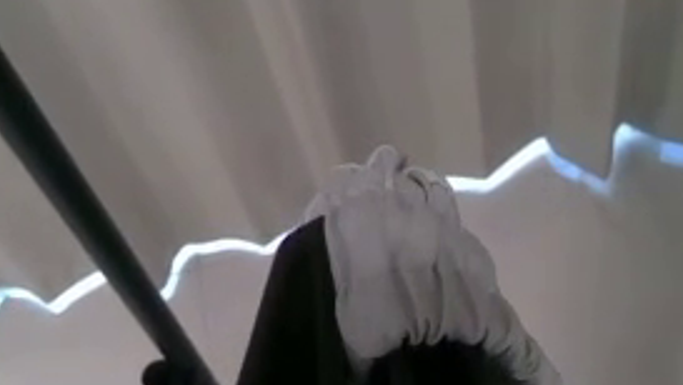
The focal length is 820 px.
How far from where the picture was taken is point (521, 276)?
1.38 m

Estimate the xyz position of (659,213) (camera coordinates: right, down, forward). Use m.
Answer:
(0.527, 0.040, 1.405)

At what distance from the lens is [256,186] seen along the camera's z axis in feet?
4.63

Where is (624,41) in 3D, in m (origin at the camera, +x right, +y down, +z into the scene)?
(0.418, -0.222, 1.273)

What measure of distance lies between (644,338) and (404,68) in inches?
22.03

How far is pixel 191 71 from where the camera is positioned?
1.19 metres

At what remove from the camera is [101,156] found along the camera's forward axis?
126.3cm

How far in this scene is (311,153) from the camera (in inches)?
54.01

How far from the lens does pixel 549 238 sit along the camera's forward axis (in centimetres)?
141.2

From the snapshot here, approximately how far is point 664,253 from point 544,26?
429 mm

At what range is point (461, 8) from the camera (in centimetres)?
117.8

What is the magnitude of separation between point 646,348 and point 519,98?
0.44 meters

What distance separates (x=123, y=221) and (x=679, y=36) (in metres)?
0.92

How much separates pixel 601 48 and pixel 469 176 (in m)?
0.33

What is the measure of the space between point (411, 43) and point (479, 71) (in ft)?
0.39

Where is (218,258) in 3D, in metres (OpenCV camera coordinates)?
(-0.234, 0.128, 1.517)

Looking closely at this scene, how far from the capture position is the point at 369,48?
4.025 ft

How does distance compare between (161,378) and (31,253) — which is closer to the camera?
(161,378)

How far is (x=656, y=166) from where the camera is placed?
1.46 metres
